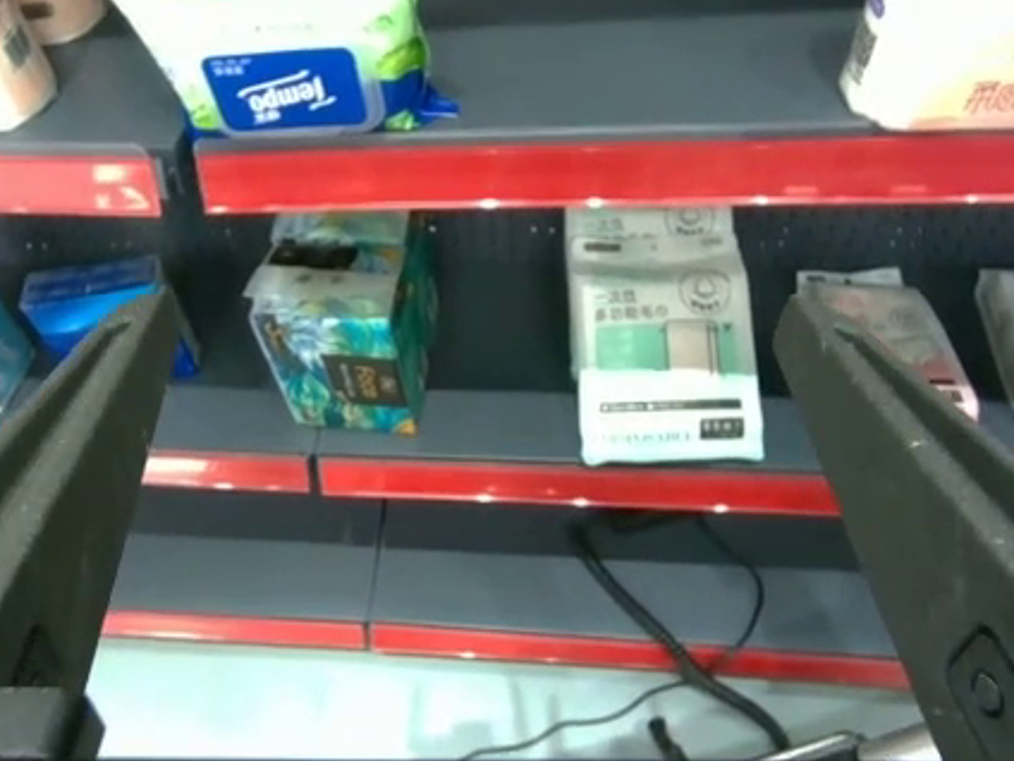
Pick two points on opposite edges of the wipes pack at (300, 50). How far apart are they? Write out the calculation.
Real size ≈ 15.7 cm
Edges: (160, 65), (422, 37)
Size in the image = √((422 - 160)² + (65 - 37)²) = 263 px
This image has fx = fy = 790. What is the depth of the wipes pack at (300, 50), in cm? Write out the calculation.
Distance from the camera = focal length · real size / size in the image = 790 · 15.7 / 263 = 47.2 cm
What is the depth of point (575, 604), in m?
1.05
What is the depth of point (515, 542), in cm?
109.4
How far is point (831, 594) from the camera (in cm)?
104.5
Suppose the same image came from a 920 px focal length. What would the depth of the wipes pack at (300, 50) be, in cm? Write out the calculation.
Distance from the camera = focal length · real size / size in the image = 920 · 15.7 / 263 = 54.9 cm
